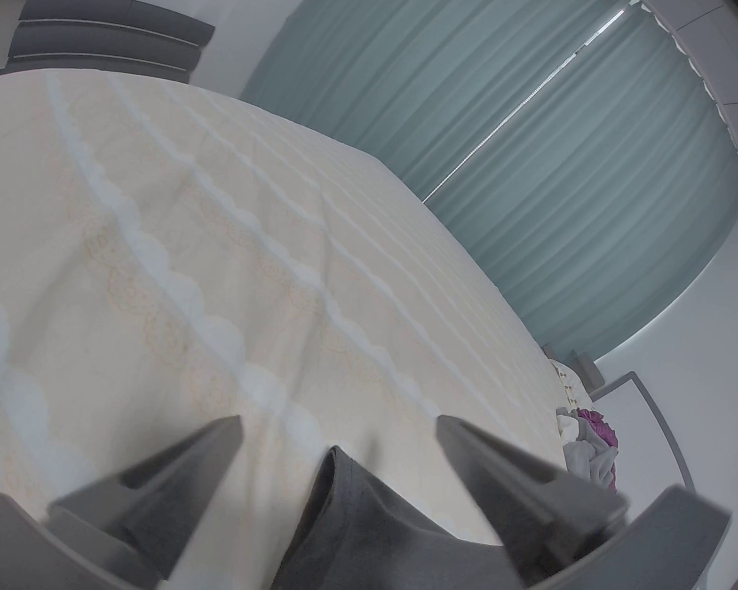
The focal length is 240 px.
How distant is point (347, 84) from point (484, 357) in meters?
1.711

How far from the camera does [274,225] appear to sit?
0.172 meters

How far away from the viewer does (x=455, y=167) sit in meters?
1.310

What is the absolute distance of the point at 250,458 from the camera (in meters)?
0.073

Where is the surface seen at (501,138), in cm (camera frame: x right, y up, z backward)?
(76.4, 87.8, -116.6)

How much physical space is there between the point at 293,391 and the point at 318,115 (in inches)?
70.93

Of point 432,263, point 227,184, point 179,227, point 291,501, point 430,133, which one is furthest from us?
point 430,133

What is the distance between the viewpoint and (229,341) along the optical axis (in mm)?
96

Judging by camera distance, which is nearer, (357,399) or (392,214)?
(357,399)

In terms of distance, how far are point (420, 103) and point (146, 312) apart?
1.648 m

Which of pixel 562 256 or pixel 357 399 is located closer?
pixel 357 399

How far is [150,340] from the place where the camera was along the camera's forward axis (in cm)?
7.0

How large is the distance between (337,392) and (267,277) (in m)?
0.076

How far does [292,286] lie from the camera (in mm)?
145

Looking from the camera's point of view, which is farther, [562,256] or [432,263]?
[562,256]

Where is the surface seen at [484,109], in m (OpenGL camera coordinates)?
(0.676, 1.037, -1.125)

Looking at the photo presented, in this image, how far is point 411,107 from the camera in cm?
123.4

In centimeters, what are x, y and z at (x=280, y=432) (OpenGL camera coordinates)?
(-3.6, -5.7, -8.8)

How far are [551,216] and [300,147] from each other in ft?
4.920

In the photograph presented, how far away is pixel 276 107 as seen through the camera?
141.7 cm

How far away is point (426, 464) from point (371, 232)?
26.1cm

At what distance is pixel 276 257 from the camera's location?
0.150m

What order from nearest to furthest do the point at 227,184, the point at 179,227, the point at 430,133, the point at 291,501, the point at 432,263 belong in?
the point at 291,501
the point at 179,227
the point at 227,184
the point at 432,263
the point at 430,133
